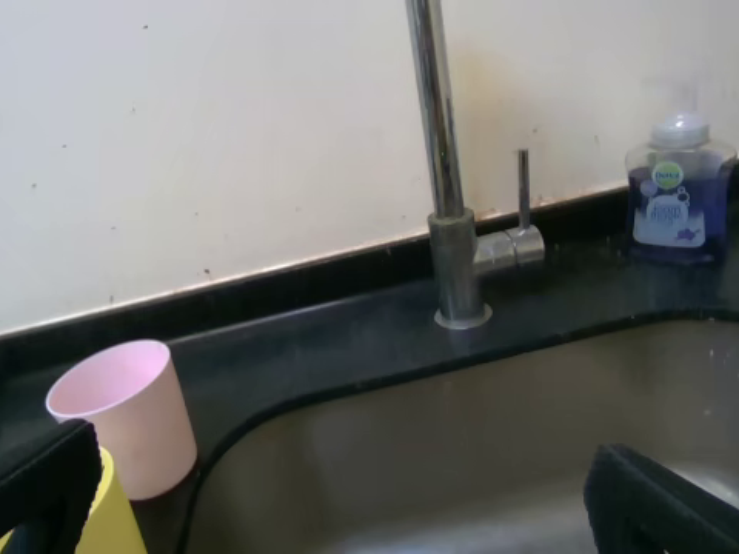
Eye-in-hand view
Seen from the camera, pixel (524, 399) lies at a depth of 0.367 m.
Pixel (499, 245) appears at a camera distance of 0.386 m.
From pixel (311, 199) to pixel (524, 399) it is 0.245 m.
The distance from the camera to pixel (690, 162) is 0.400 m.
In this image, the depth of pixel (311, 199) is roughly 0.457 m.
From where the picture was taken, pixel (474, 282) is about 0.390 m away.
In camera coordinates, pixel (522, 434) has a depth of 0.371 m.
